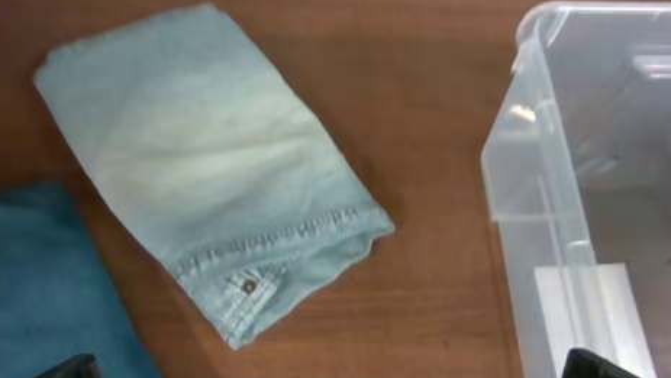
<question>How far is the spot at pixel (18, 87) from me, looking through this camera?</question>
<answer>41.6 cm</answer>
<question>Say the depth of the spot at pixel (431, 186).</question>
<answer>38.8 cm</answer>
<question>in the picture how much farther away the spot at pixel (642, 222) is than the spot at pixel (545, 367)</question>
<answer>8.4 cm</answer>
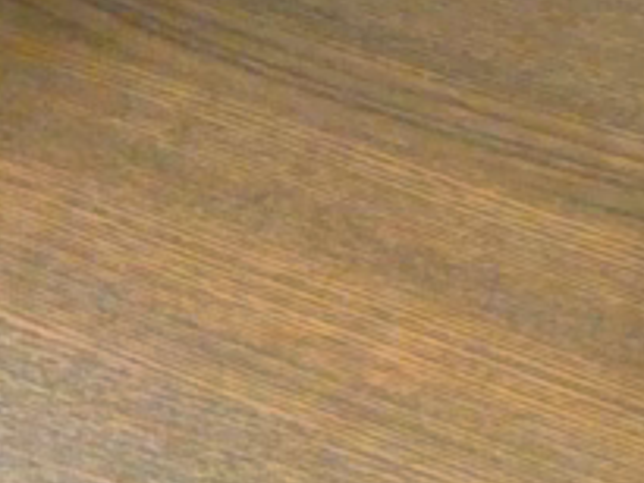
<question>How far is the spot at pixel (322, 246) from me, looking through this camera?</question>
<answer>34.0 cm</answer>
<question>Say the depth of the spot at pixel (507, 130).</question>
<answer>34.8 cm</answer>
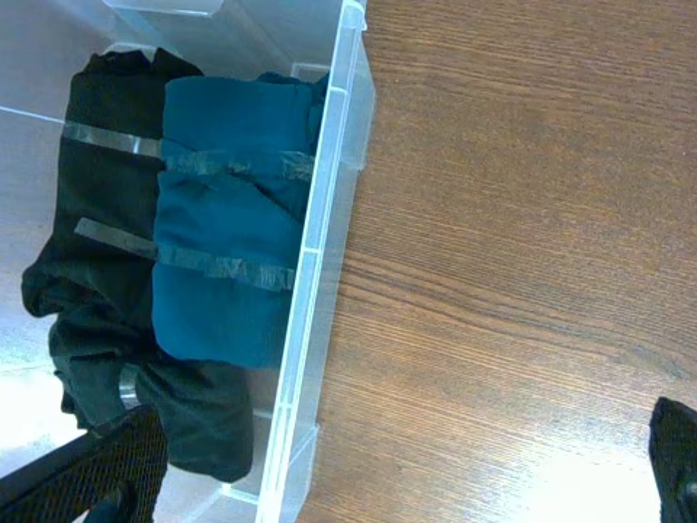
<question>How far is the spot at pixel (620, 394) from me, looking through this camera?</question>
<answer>32.6 cm</answer>
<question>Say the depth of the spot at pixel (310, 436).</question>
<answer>36.6 cm</answer>
